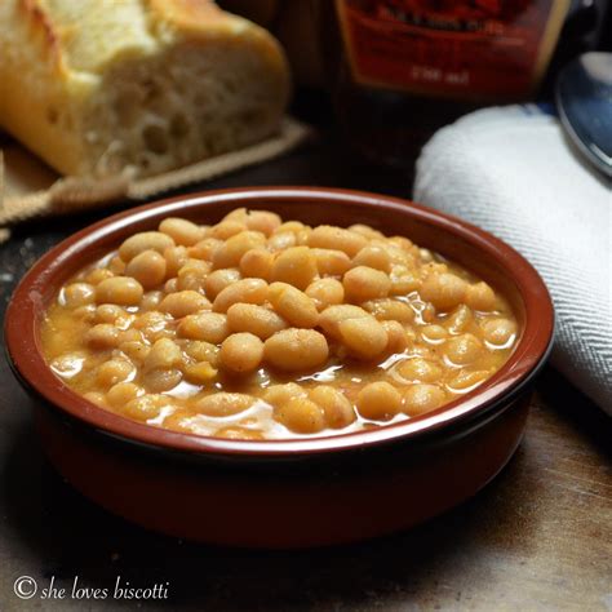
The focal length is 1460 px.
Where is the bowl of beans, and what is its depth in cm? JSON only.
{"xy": [280, 362], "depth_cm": 32.4}
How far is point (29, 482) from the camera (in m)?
0.34
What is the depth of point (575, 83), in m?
0.44
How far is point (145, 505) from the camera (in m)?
0.31
